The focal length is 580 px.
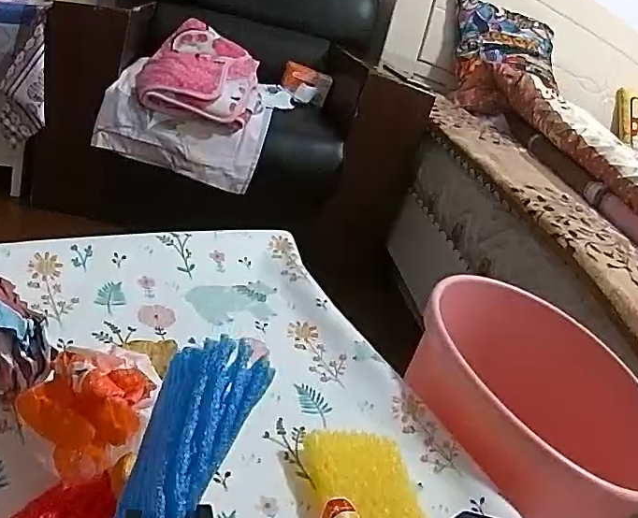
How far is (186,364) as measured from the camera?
0.136 m

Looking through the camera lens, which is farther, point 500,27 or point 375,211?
point 500,27

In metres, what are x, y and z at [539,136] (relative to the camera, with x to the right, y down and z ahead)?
(0.595, -0.341, 1.443)

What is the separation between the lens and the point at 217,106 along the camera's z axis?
1220 mm

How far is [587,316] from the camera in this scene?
0.799 meters

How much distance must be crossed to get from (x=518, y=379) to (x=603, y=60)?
6.475ft

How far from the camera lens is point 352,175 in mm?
1405

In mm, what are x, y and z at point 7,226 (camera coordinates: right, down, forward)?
(-734, -102, 1247)

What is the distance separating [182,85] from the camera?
1218mm

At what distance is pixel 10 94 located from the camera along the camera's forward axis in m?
1.163

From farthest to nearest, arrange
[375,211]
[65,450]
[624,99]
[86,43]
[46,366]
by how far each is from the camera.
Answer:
[624,99] → [375,211] → [86,43] → [46,366] → [65,450]

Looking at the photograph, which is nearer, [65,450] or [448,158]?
[65,450]

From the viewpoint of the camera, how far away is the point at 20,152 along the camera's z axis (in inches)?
51.68

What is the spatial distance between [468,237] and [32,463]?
1067 mm

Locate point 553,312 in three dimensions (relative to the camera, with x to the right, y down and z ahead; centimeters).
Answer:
(20.6, 3.6, 47.3)

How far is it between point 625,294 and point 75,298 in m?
0.729

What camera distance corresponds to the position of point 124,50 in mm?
1203

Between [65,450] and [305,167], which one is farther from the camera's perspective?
[305,167]

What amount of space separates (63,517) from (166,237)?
0.765ft

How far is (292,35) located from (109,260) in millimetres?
1516

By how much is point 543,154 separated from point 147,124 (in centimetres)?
96.1

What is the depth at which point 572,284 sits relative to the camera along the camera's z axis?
33.32 inches

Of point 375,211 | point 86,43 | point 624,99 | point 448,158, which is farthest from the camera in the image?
point 624,99
